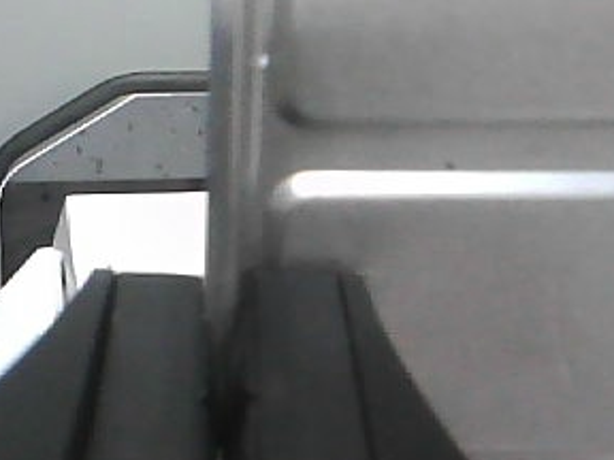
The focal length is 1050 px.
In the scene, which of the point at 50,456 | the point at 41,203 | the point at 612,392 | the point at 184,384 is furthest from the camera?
the point at 41,203

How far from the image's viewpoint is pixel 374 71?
111 mm

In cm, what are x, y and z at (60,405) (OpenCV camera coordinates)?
(-2.1, 1.5, 9.1)

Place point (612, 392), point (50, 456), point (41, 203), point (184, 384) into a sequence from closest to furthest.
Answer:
point (50, 456)
point (184, 384)
point (612, 392)
point (41, 203)

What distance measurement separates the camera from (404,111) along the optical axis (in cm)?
11.2

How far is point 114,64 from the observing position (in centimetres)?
120.7

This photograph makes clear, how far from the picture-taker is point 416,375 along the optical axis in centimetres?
14.2

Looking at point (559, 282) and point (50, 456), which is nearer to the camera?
point (50, 456)

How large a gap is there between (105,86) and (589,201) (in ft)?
3.230

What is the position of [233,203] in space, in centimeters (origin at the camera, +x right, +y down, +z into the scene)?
(-0.8, -0.3, 12.1)

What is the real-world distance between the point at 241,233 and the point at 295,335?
15mm

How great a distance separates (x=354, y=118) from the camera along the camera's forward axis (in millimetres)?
111

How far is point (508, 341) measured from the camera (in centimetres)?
12.5

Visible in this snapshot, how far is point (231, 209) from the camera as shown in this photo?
122 millimetres

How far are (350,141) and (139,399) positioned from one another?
1.38 inches

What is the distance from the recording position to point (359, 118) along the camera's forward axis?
11.1cm

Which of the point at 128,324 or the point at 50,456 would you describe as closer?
the point at 50,456

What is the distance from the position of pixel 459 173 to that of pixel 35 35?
0.843 metres

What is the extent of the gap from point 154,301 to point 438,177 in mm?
34

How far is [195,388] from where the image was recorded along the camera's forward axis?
10.6 cm

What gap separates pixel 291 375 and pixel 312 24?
3.5 centimetres

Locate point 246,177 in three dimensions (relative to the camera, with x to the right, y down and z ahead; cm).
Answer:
(-0.7, -0.6, 11.7)

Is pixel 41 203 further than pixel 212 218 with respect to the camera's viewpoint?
Yes
